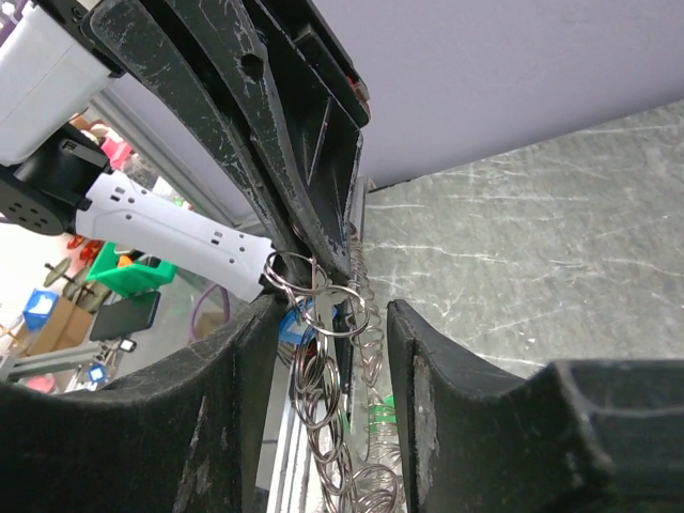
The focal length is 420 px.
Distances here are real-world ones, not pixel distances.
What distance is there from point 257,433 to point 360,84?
0.158 m

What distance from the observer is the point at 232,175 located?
0.157 metres

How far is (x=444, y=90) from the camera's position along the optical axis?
0.605m

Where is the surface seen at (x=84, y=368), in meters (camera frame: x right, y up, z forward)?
(-0.496, -0.215, 0.778)

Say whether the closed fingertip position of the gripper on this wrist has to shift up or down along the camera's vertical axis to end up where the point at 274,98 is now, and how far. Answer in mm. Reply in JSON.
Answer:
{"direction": "up", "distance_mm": 71}

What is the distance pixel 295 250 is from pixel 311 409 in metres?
0.056

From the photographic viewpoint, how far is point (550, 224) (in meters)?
0.529

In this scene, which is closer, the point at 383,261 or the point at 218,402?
the point at 218,402

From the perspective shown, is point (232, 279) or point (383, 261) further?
point (383, 261)

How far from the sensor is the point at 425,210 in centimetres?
64.1

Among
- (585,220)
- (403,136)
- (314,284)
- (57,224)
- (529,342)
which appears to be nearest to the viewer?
(314,284)

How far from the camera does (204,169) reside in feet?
2.449

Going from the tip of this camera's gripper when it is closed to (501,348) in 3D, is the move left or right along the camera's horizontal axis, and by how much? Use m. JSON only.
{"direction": "right", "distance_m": 0.171}

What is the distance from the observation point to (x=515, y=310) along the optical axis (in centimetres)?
48.1

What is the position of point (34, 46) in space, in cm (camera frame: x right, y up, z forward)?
(-19.7, 13.0, 26.0)

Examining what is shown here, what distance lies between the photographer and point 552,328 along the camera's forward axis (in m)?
0.451

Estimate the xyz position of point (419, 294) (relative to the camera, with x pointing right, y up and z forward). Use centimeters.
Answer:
(9.1, -5.4, 55.4)

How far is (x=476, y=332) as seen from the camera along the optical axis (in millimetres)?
487

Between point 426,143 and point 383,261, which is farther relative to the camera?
point 426,143

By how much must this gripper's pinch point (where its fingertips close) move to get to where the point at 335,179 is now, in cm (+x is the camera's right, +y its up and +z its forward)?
(-0.3, 4.9, 3.0)

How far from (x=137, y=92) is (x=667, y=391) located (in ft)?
2.417

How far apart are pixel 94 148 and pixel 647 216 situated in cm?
60.3

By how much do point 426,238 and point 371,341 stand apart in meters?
0.170

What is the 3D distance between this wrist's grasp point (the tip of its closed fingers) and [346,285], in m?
0.013

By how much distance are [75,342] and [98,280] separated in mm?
1811

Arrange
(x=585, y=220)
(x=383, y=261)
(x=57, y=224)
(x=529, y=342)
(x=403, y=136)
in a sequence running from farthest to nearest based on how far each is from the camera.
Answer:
(x=403, y=136) → (x=383, y=261) → (x=585, y=220) → (x=529, y=342) → (x=57, y=224)

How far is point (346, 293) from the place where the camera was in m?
0.156
